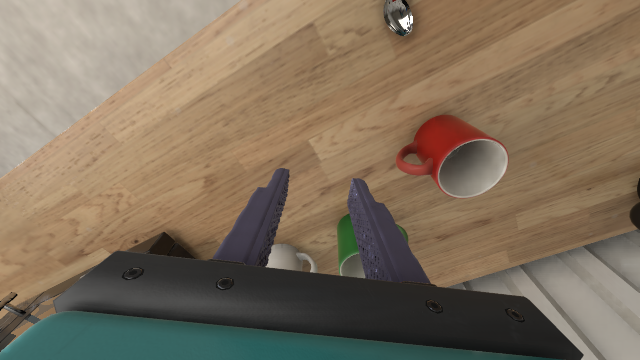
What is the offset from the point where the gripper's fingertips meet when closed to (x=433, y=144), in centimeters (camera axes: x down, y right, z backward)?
(-4.9, 14.0, -9.8)

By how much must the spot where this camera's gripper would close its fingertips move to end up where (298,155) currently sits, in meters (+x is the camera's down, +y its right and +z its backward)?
(-0.043, -0.032, -0.175)

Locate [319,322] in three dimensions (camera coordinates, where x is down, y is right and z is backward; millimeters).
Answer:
(34, 0, -61)

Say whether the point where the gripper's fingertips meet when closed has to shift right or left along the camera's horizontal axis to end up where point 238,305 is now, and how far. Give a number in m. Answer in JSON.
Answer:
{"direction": "left", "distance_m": 0.019}

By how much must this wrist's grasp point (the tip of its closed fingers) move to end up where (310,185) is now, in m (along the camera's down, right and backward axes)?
(0.003, -0.015, -0.203)

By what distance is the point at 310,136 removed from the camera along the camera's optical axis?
368 mm

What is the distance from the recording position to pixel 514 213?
17.24 inches

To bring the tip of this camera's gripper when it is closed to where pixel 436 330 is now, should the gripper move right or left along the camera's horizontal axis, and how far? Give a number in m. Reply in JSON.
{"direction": "right", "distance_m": 0.030}

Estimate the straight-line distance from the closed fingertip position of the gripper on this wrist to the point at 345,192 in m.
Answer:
0.214

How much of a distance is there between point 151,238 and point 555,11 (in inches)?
26.08

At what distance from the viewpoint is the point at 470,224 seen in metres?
0.451

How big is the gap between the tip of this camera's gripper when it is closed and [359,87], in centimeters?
18.6

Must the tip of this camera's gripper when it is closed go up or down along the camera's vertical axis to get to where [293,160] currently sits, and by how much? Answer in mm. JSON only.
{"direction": "up", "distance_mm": 36}

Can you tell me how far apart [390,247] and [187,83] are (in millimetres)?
339

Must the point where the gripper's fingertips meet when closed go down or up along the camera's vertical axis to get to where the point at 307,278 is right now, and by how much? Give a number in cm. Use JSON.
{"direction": "down", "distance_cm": 2.3}

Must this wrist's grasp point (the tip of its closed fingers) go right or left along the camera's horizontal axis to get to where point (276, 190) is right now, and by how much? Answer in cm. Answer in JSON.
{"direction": "left", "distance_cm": 2.7}

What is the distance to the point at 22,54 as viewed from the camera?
3.724 feet

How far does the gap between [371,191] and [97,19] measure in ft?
4.611

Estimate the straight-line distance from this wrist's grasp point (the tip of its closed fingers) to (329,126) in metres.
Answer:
0.173

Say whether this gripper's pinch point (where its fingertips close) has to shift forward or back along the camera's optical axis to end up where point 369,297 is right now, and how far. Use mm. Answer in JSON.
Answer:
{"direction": "back", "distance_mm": 138}
